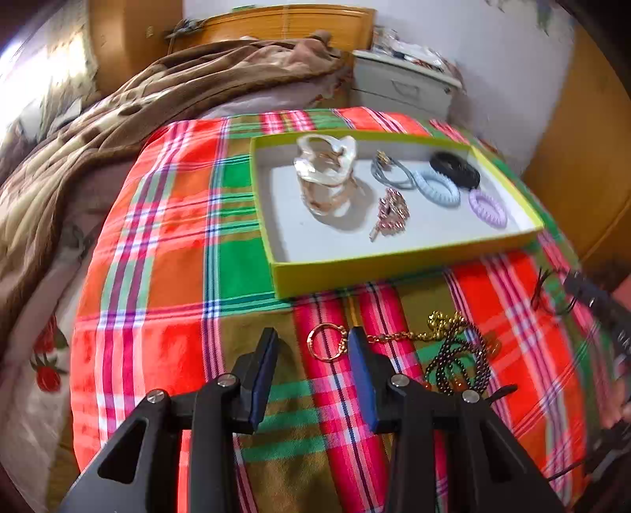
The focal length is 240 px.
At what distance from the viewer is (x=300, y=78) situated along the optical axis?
1.619ft

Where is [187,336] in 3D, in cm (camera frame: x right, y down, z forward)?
(-7.2, 3.8, 12.4)

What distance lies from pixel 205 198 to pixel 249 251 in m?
0.075

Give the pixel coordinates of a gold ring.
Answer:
[325, 341]

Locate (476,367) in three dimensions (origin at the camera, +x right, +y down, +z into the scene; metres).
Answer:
(0.107, 0.063, 0.122)

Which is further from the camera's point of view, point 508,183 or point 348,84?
point 348,84

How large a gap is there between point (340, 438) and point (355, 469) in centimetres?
2.1

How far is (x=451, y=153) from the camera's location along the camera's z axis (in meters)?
0.248

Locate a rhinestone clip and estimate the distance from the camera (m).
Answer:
(391, 215), 0.182 m

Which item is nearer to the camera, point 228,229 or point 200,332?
point 200,332

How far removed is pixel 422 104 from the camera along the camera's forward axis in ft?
2.192

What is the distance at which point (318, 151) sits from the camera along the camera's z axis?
0.635 ft

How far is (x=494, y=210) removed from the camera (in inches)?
8.48

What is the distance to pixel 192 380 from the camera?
110mm

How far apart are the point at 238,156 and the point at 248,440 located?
0.824 feet

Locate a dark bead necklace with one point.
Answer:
(460, 363)

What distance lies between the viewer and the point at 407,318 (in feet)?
0.463

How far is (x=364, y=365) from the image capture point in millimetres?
90

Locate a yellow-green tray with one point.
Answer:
[394,268]

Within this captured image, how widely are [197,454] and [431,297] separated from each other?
6.11 inches

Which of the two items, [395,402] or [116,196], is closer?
[395,402]
